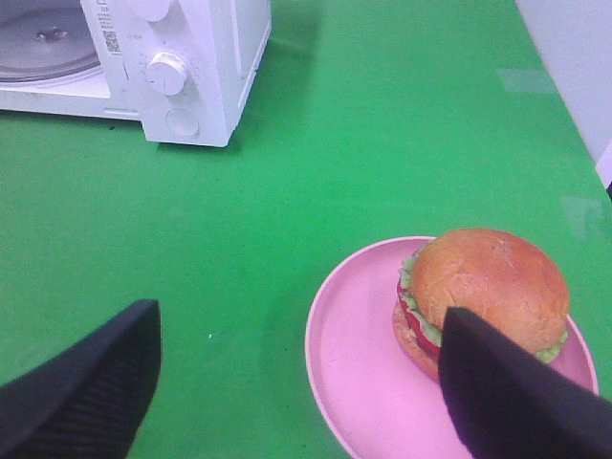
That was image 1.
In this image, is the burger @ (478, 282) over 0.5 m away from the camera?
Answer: no
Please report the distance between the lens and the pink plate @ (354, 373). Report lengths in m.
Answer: ~0.381 m
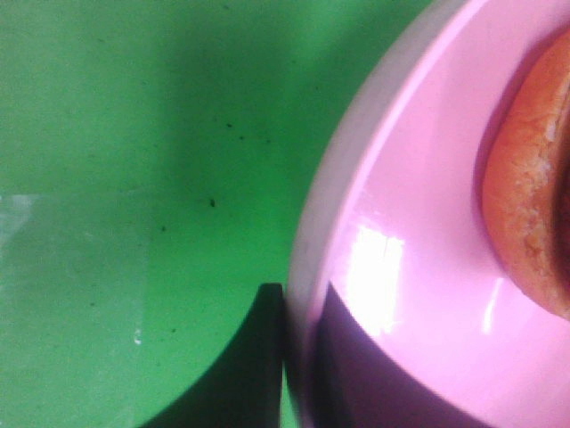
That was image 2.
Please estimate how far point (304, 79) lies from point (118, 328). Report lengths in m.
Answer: ~0.123 m
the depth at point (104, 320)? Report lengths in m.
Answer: ~0.173 m
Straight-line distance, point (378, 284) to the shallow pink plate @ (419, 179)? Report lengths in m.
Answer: ~0.034 m
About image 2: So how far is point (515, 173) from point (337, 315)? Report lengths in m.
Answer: ~0.079 m
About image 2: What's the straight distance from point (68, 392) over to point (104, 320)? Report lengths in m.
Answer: ~0.033 m
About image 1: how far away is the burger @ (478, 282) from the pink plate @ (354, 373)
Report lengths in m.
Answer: ~0.124 m
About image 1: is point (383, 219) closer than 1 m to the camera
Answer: yes
